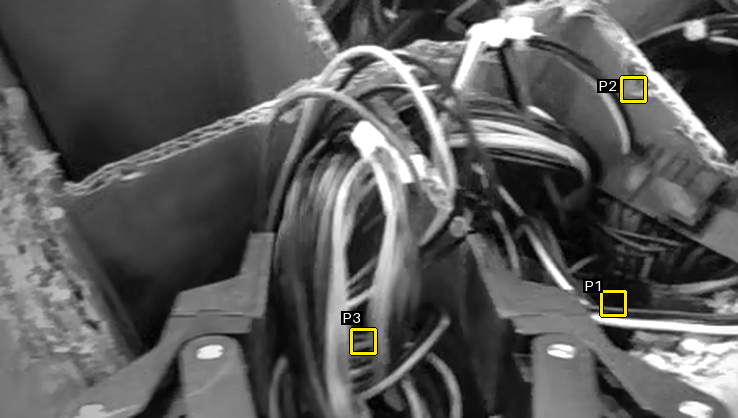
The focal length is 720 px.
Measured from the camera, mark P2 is 8.0 inches away.
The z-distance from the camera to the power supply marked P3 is 6.0 inches.
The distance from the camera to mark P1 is 7.3 inches.
